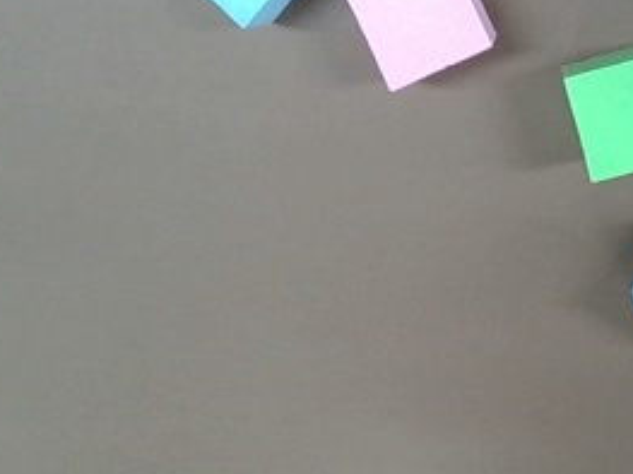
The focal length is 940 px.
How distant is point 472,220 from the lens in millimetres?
577

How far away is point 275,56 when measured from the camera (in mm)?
575

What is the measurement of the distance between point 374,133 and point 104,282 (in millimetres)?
207

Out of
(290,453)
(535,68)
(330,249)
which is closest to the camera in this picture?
(535,68)

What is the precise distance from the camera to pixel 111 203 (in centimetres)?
62.6

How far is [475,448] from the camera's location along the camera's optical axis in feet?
2.039

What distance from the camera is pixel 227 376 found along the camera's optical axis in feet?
2.115

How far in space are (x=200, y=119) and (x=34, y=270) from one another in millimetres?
157

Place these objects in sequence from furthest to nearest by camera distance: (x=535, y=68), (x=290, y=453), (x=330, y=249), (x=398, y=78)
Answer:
(x=290, y=453)
(x=330, y=249)
(x=535, y=68)
(x=398, y=78)

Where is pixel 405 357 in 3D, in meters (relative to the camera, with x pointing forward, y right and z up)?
(0.613, 0.059, -0.078)

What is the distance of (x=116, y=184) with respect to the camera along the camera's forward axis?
2.038 ft

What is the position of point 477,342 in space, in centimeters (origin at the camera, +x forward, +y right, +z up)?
(60.0, 10.5, -6.8)

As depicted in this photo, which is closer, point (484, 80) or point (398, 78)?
point (398, 78)

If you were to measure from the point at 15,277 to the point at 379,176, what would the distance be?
254 millimetres

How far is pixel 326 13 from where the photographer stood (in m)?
0.561

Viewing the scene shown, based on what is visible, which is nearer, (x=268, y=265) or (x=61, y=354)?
(x=268, y=265)

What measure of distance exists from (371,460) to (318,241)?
0.157 meters

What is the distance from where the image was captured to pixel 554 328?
1.922ft

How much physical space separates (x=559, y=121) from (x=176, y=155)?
0.788 feet

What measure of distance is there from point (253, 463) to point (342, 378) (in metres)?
0.091

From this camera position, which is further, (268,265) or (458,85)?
(268,265)

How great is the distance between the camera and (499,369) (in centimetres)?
60.2

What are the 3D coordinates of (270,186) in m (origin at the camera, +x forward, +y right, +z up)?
(0.599, -0.027, 0.032)
